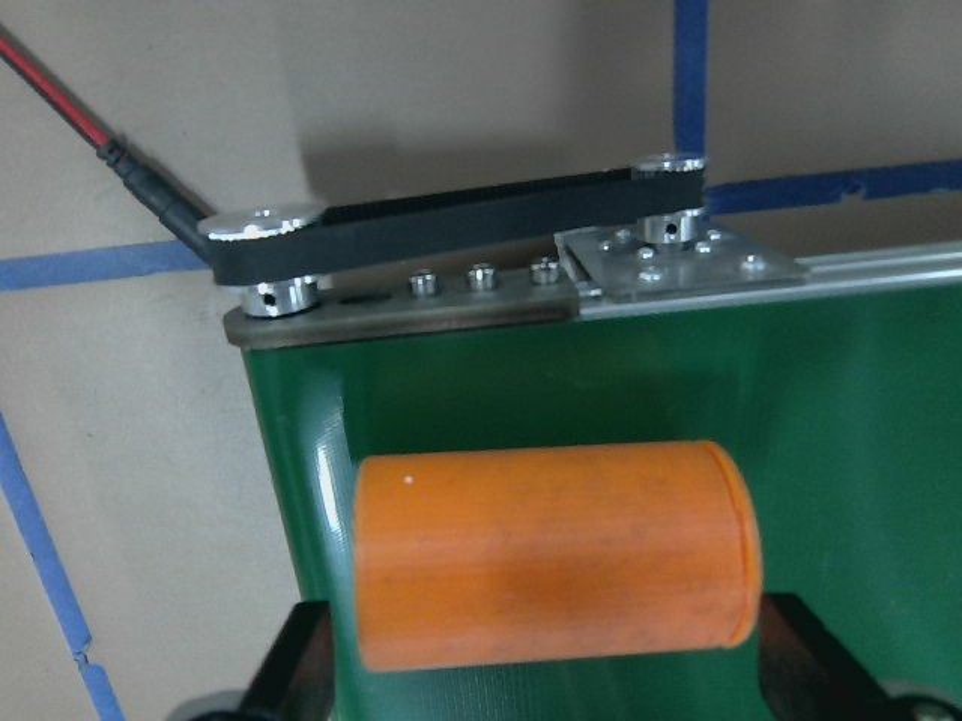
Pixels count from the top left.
| L/R of the black connector at [175, 211] w.r.t. gripper | left |
| wrist cam up-down from the gripper axis to the black connector at [175, 211] | 97mm up |
| offset to the orange cylinder, gripper frame | 2mm to the left, 18mm up, 11mm back |
| gripper advance to level with the black connector at [175, 211] | 58mm |
